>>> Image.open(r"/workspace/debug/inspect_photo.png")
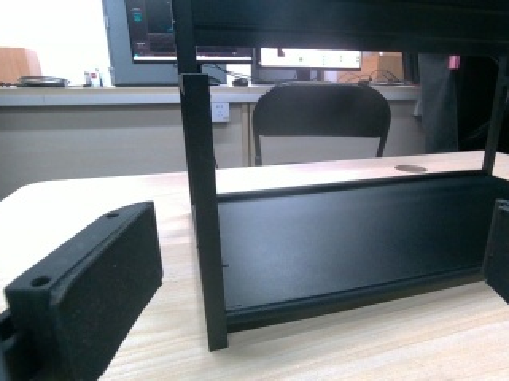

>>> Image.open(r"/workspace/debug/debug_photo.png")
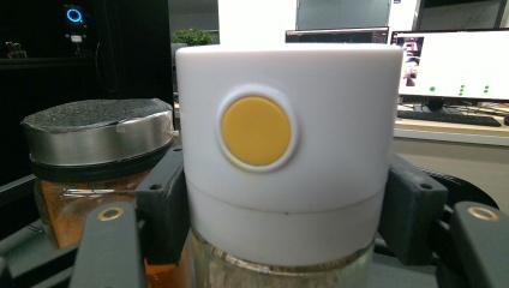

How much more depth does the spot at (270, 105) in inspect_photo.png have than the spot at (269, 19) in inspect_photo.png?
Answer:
3 feet.
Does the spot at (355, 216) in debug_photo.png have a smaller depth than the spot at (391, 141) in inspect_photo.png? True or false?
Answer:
True.
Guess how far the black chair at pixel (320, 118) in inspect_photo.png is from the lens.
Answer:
4 feet.
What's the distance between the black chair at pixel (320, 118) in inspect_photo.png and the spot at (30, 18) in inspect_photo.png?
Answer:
12 feet.
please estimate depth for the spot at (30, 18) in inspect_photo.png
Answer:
12 feet.
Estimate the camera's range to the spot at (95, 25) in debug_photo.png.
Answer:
4 feet.
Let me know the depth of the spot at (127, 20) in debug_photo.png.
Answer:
4 feet.
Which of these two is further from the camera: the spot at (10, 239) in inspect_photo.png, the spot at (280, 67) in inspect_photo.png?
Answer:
The spot at (280, 67) in inspect_photo.png.
